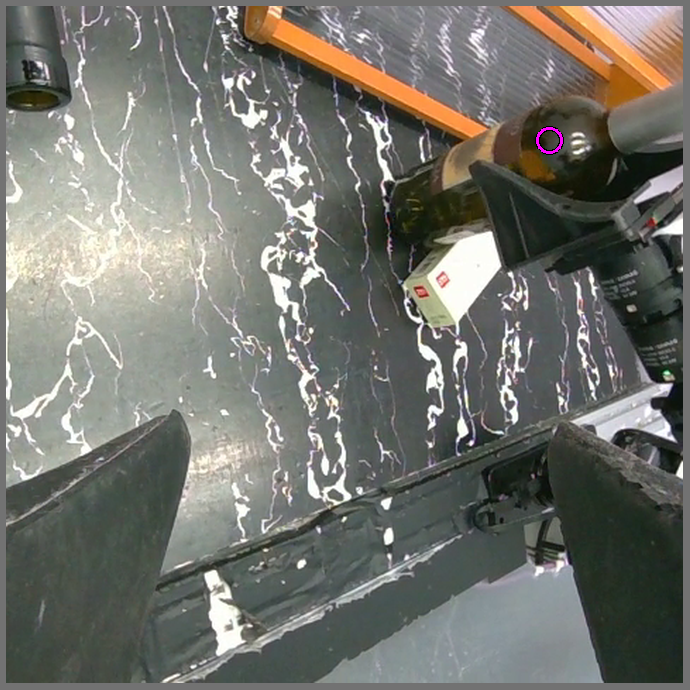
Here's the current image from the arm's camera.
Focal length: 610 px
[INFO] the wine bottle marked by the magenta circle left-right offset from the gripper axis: right: 4.5 inches
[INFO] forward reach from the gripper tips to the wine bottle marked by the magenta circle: 10.7 inches
